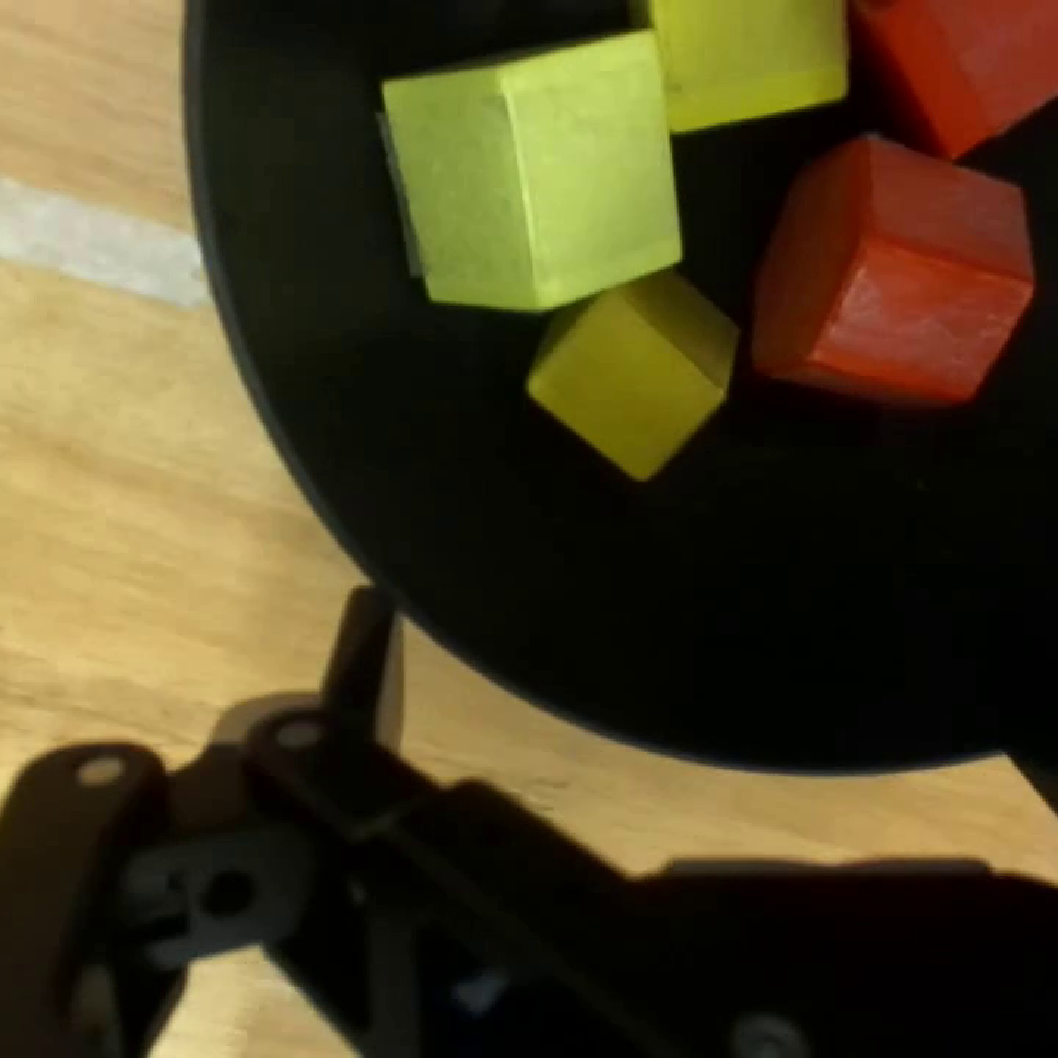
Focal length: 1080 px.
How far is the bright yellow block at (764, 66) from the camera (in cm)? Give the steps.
True span ≈ 2.8 cm
Edges: (663, 66), (847, 66)
Span in the image = 847 − 663 = 184 px
Depth = focal length × true span ÷ span in the image = 1080 × 2.8 ÷ 184 = 16.4 cm
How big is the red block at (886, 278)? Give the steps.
True span ≈ 4.1 cm
Edges: (774, 239), (1014, 323)
Span in the image = √((1014 − 774)² + (323 − 239)²) = 254 px
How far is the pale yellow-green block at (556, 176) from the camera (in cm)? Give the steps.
True span ≈ 3.9 cm
Edges: (407, 207), (669, 154)
Span in the image = √((669 − 407)² + (207 − 154)²) = 267 px
Depth = focal length × true span ÷ span in the image = 1080 × 3.9 ÷ 267 = 15.8 cm
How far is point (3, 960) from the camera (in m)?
0.08
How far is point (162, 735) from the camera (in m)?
0.23
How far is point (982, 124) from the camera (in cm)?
15.9
